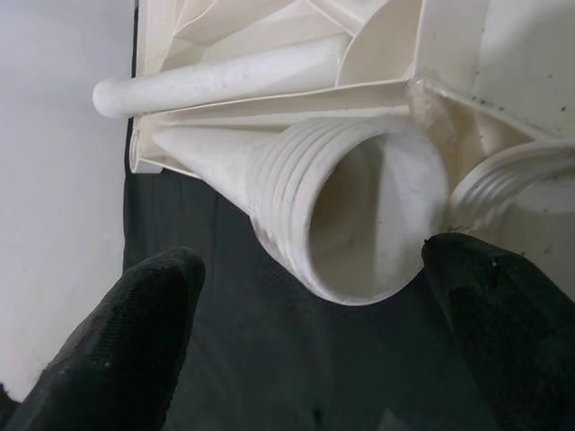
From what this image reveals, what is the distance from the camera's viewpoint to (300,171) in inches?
3.87

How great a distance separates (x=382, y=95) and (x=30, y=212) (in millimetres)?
718

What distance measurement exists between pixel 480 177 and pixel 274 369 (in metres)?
0.226

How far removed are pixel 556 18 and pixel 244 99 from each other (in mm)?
142

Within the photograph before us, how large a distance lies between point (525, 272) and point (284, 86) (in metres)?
0.140

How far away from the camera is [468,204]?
104 millimetres

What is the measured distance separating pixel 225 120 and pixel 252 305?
155 millimetres

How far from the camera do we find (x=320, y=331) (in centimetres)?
22.3

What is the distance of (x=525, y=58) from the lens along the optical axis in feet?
0.353

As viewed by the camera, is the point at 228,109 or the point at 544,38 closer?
the point at 544,38

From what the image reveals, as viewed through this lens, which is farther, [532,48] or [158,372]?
[532,48]

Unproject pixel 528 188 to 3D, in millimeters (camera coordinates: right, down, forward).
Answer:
(65, -9, 100)

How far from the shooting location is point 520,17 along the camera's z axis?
110 millimetres

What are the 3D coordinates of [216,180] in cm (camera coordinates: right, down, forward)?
(-4.2, -2.1, 19.9)

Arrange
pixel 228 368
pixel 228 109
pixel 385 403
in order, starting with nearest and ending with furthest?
pixel 385 403
pixel 228 109
pixel 228 368

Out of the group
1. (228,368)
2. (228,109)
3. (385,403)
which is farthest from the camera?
(228,368)

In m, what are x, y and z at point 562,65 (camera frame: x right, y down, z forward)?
(0.073, -0.042, 0.099)

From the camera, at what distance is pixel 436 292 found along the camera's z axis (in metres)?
0.096

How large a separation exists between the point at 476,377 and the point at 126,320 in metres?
0.071

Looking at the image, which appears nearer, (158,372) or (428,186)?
(158,372)

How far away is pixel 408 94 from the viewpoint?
0.116 m

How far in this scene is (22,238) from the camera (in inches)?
25.32

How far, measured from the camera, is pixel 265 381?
0.288 metres
